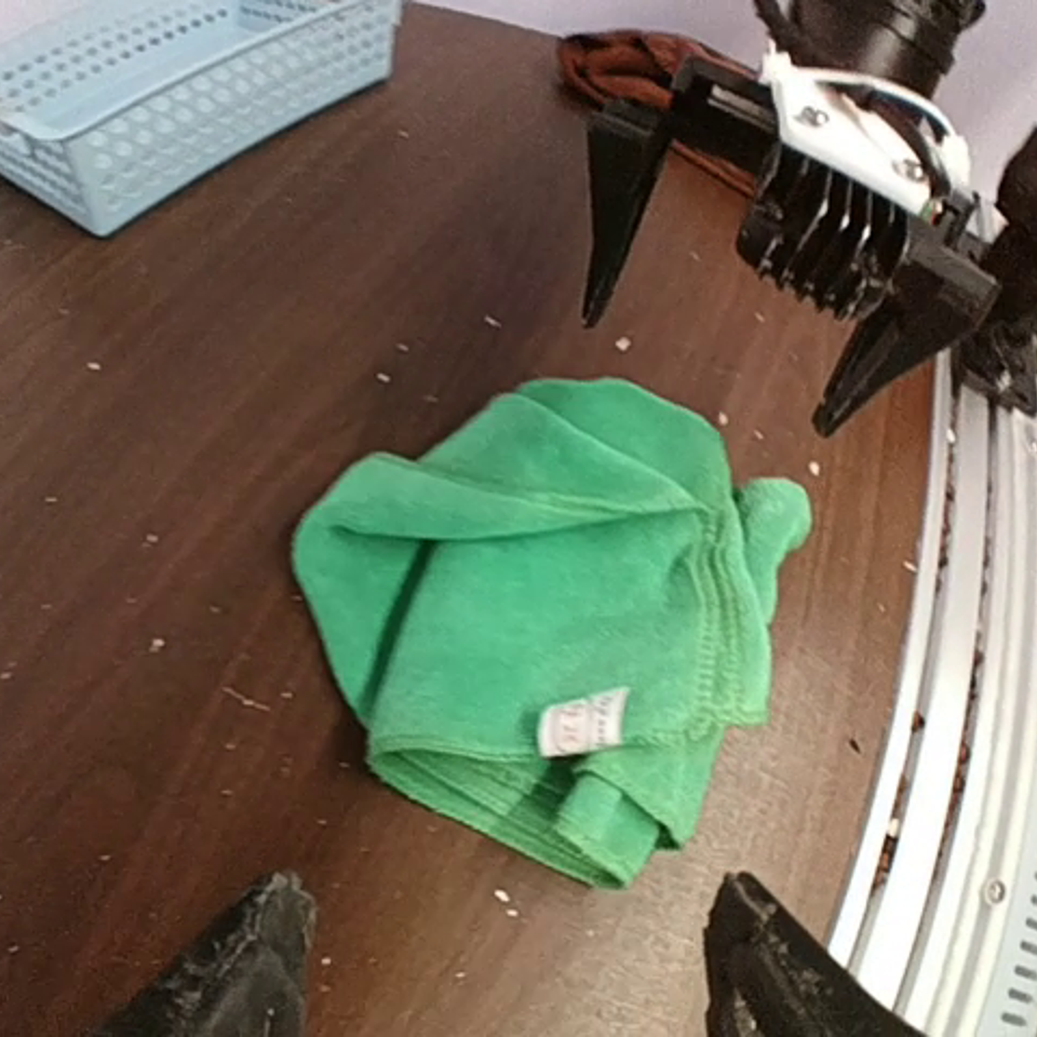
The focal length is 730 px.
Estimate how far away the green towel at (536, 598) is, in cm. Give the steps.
Actual size ≈ 17.2 cm
Edges: (326, 497), (765, 709)
Size in pixels = √((765 − 326)² + (709 − 497)²) = 488 px
Distance from the camera = focal length × actual size ÷ size in pixels = 730 × 17.2 ÷ 488 = 25.7 cm
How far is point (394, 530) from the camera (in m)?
0.258
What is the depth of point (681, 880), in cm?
24.1
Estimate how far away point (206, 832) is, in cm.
23.1
